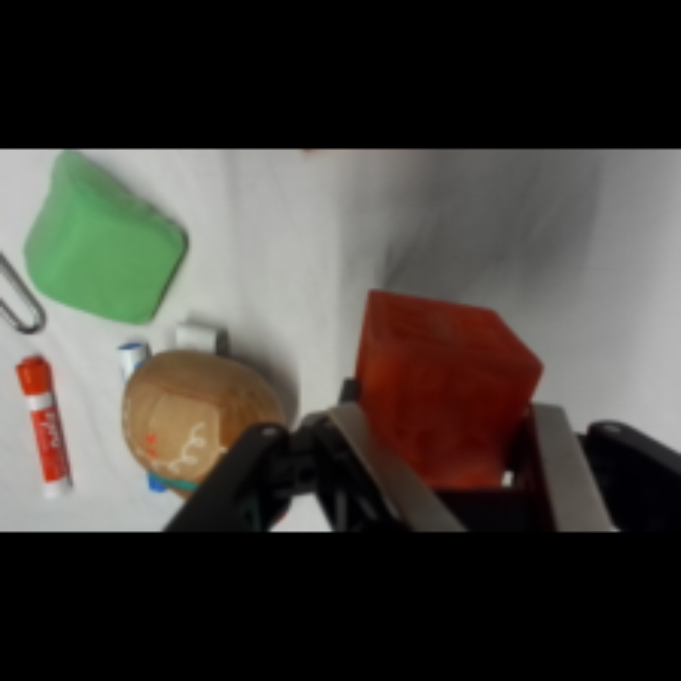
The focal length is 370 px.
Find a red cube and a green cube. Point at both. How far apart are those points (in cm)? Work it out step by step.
Red cube: pixel (448, 387), depth ≈ 11.5 cm
Green cube: pixel (92, 247), depth ≈ 21.6 cm
Offset across the image ≈ 19.3 cm
Depth offset = 21.6 - 11.5 = 10.1 cm
Straight-line distance = sqrt(offset across the image^2 + depth offset^2) = sqrt(19.3^2 + 10.1^2) = 21.8 cm
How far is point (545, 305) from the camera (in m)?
0.23
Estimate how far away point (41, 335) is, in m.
0.28
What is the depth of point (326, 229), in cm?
23.4
